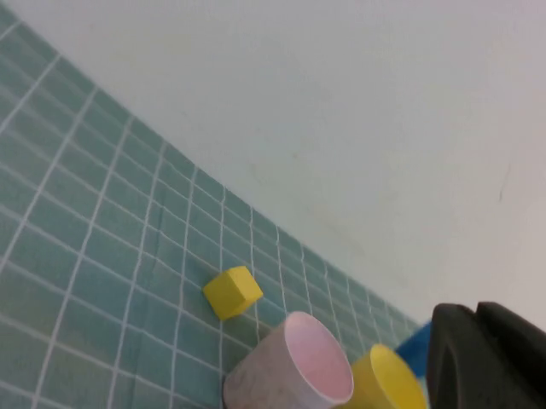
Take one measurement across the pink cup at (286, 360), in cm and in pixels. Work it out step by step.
Physical size ≈ 9.1 cm
Opposite edges: (243, 360), (346, 360)
Size in pixels = 346 - 243 = 103 px
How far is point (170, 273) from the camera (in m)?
0.464
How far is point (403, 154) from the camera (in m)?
0.669
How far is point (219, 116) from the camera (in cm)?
60.9
